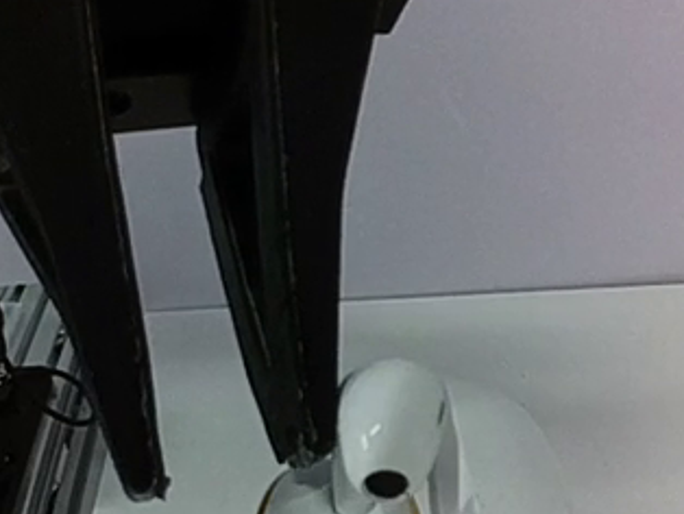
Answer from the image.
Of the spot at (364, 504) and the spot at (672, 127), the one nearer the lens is the spot at (364, 504).
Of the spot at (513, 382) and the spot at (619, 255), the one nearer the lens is the spot at (513, 382).
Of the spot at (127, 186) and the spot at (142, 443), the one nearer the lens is the spot at (142, 443).
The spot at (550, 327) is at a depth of 57.2cm.
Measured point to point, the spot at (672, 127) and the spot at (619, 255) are 12.0cm apart.
